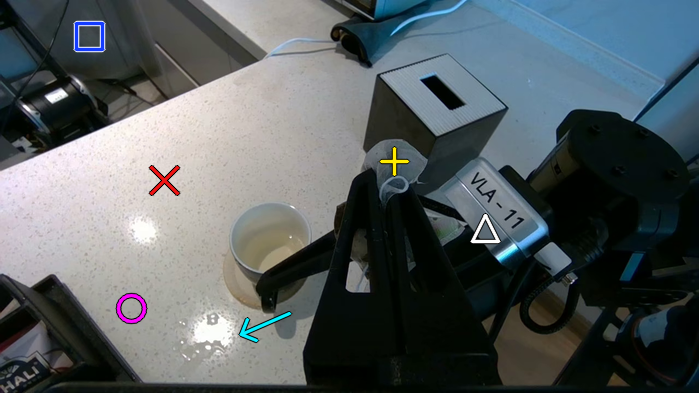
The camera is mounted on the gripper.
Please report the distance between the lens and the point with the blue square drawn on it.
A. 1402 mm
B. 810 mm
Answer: A
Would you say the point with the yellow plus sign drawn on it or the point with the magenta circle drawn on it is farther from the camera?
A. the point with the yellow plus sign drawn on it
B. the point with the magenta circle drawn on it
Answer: B
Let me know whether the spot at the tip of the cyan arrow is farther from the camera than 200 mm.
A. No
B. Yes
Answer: B
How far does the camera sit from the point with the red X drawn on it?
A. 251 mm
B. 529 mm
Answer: B
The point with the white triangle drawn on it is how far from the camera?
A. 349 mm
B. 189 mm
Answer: B
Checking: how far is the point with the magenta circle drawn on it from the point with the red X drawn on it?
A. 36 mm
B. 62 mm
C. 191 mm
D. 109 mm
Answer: C
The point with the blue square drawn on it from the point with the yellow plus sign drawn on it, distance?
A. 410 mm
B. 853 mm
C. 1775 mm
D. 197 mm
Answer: C
